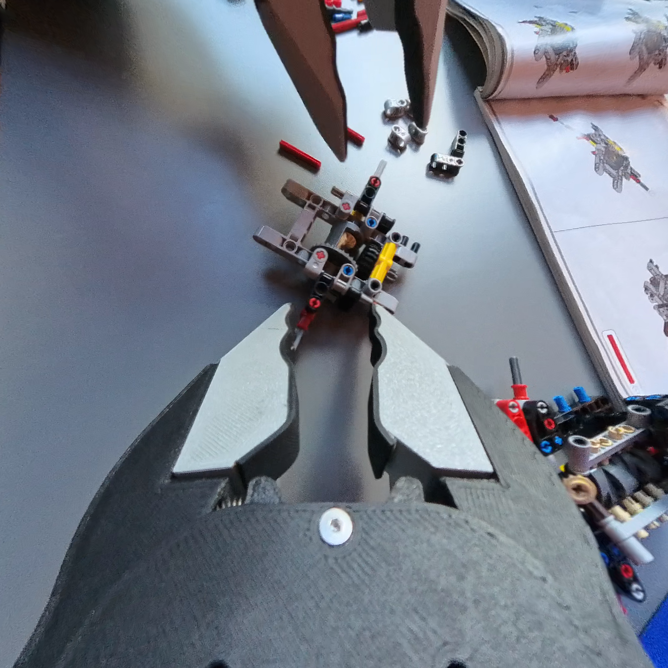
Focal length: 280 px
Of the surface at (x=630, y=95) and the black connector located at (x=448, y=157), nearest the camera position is the black connector located at (x=448, y=157).
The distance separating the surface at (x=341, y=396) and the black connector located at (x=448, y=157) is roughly 18 cm.
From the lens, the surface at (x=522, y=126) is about 22 cm away.
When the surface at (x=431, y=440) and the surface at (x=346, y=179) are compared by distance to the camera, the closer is the surface at (x=431, y=440).
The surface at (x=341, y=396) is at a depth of 15 cm.
